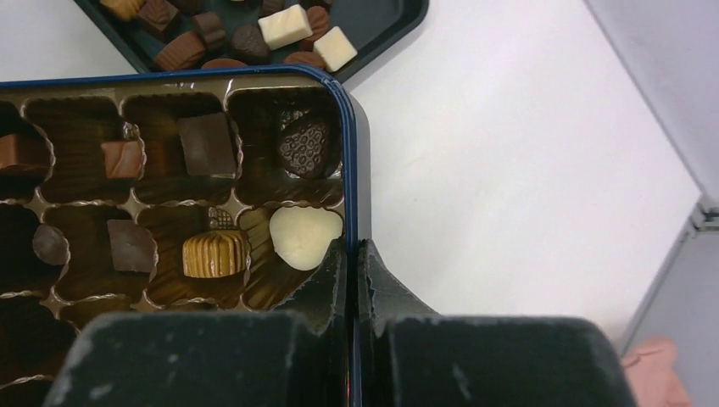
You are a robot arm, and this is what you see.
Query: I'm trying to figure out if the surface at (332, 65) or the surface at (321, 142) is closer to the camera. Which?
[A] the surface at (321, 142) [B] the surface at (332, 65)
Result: A
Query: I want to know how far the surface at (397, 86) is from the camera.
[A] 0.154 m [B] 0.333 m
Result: B
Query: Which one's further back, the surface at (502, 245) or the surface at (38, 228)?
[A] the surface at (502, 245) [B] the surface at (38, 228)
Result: A
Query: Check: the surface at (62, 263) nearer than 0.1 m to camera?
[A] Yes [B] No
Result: B
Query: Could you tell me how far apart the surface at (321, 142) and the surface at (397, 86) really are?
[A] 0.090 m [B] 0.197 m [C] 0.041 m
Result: B
